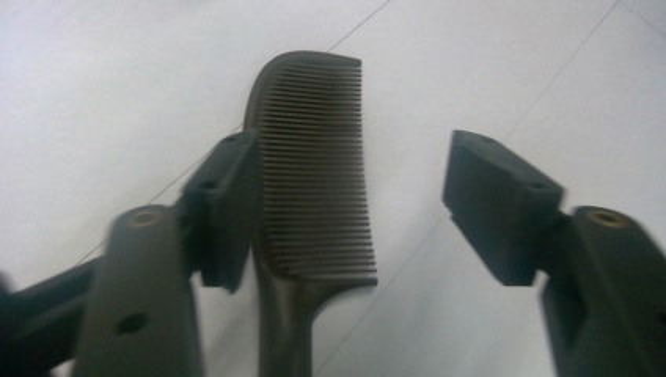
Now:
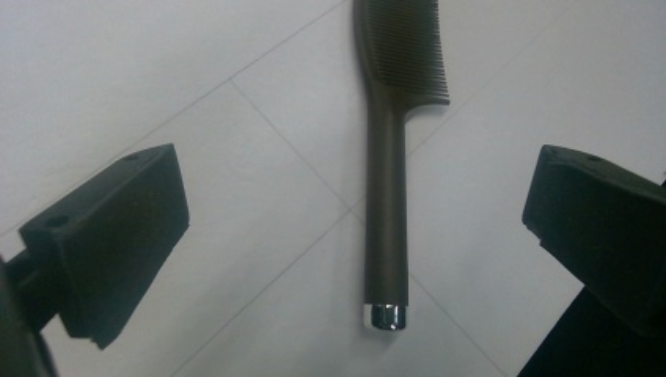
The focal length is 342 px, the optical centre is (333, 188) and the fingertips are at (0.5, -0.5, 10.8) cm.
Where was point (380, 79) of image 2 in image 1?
[280, 271]
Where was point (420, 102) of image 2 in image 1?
[334, 291]
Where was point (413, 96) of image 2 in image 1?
[325, 285]
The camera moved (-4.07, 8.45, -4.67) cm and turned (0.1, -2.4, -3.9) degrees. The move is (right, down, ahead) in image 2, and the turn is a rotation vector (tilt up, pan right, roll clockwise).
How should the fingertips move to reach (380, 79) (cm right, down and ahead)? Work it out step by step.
In image 1: (280, 271)
Lens distortion: small
Without the rotation = (280, 271) rotated by (-0.1, 2.4, 3.9) degrees = (289, 268)
Shift in y = 268 − 79 = 189 px
Pixels from centre = 268 − 188 = 80 px
Depth = (focal length × move down − pixels from centre × move ahead) ÷ shift = (342 × 8.45 − 80 × (-4.67)) ÷ 189 = (2889.9 − (-373.6)) ÷ 189 = 3263.5 ÷ 189 = 17.3 cm
Right of the camera = (x − centre x) × depth ÷ focal length = (380 − 333) × 17.3 ÷ 342 = 2.4 cm
Down from the camera = (y − centre y) × depth ÷ focal length = (79 − 188) × 17.3 ÷ 342 = -5.5 cm
Offset = (right, down, depth) − fingertips = (2.4, -5.5, 17.3) − (0.5, -0.5, 10.8) = (1.9, -5.0, 6.5) cm
Between the fingers? no
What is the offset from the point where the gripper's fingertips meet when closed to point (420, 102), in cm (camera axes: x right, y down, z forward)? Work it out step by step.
In image 1: (334, 291)
Lens distortion: small
Without the rotation = (334, 291) rotated by (-0.1, 2.4, 3.9) degrees = (341, 292)
Shift in y = 292 − 102 = 190 px
Pixels from centre = 292 − 188 = 104 px
Depth = (focal length × move down − pixels from centre × move ahead) ÷ shift = (342 × 8.45 − 104 × (-4.67)) ÷ 190 = (2889.9 − (-485.68)) ÷ 190 = 3375.58 ÷ 190 = 17.8 cm
Right of the camera = (x − centre x) × depth ÷ focal length = (420 − 333) × 17.8 ÷ 342 = 4.5 cm
Down from the camera = (y − centre y) × depth ÷ focal length = (102 − 188) × 17.8 ÷ 342 = -4.5 cm
Offset = (right, down, depth) − fingertips = (4.5, -4.5, 17.8) − (0.5, -0.5, 10.8) = (4.0, -4.0, 7.0) cm
Between the fingers? no
